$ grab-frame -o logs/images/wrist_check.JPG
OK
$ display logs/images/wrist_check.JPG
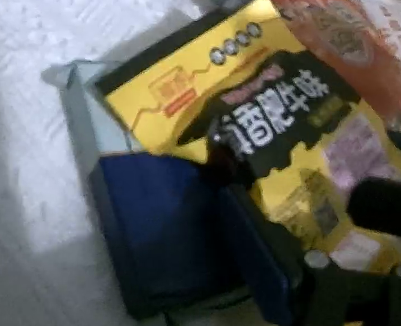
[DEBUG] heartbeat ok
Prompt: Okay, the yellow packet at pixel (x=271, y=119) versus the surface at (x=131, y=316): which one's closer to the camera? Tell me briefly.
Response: The surface at (x=131, y=316) is in front.

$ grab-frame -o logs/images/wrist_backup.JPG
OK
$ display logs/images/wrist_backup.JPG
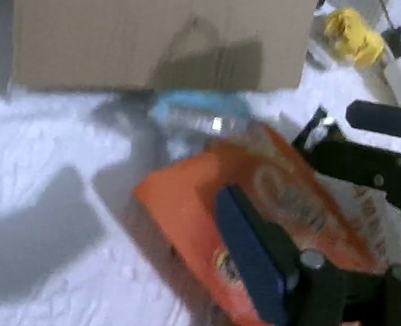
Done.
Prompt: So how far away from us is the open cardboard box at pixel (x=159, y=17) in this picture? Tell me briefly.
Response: Depth: 0.218 meters.

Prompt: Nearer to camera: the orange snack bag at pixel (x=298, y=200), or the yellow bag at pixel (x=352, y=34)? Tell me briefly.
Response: The orange snack bag is the nearer one.

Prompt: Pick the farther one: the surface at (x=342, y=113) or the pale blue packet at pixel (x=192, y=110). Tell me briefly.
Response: I'd go with the surface at (x=342, y=113).

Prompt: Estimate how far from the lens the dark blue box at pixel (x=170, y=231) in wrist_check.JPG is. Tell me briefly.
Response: I'd say 0.118 meters.

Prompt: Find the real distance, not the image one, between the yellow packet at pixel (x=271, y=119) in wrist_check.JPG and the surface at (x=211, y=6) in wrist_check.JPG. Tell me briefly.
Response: Somewhere around 0.137 meters.

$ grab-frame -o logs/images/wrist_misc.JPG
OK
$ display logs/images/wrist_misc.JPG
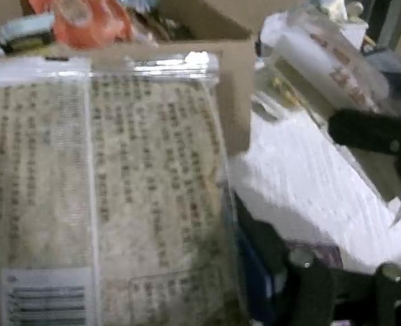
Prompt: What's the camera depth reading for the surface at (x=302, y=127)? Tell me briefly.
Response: 0.475 meters.

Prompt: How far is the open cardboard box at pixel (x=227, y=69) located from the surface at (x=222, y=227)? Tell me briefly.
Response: Somewhere around 0.234 meters.

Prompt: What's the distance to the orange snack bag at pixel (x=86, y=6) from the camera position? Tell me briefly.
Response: It's about 0.358 meters away.

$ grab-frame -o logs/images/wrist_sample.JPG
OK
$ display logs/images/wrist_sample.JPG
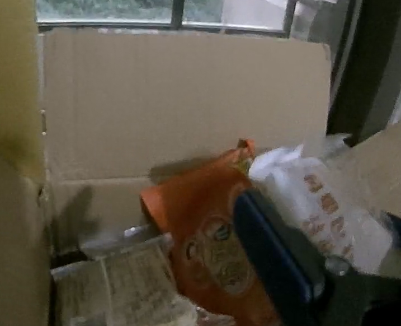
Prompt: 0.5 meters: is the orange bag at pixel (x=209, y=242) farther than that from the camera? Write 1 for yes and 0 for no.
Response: 0

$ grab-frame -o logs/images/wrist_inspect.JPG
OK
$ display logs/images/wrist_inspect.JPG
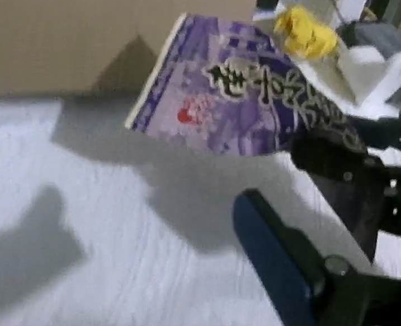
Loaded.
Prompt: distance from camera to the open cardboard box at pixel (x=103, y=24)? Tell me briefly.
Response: The camera is 0.245 meters from the open cardboard box at pixel (x=103, y=24).

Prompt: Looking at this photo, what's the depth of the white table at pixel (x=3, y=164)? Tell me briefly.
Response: The depth is 0.228 meters.

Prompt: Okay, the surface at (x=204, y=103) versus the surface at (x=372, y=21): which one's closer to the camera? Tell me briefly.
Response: The surface at (x=204, y=103) is closest.

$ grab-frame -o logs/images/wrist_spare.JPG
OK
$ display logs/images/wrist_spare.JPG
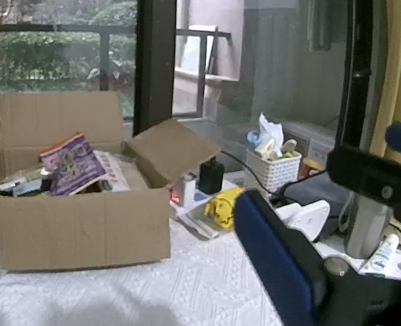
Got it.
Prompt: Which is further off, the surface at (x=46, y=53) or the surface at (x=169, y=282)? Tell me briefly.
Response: The surface at (x=46, y=53), I'd say.

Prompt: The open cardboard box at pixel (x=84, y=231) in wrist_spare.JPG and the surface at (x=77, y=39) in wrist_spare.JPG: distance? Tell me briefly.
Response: That's roughly 0.459 meters.

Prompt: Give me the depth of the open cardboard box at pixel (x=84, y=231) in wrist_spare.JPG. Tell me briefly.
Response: Roughly 0.468 meters.

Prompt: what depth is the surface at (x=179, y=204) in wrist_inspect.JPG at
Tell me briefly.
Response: Somewhere near 0.264 meters.

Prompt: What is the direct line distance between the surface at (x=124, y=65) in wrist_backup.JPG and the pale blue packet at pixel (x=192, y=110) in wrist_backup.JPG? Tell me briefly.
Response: It comes to 0.065 meters.

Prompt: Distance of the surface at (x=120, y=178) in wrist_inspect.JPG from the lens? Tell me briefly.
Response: 0.261 meters or so.

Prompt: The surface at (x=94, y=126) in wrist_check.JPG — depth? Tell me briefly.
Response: Around 0.127 meters.

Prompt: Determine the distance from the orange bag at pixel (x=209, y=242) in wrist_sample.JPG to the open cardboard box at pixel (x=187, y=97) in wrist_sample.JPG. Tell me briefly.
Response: ~0.111 meters

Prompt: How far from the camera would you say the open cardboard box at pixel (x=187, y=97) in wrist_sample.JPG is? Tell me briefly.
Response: The depth is 0.263 meters.

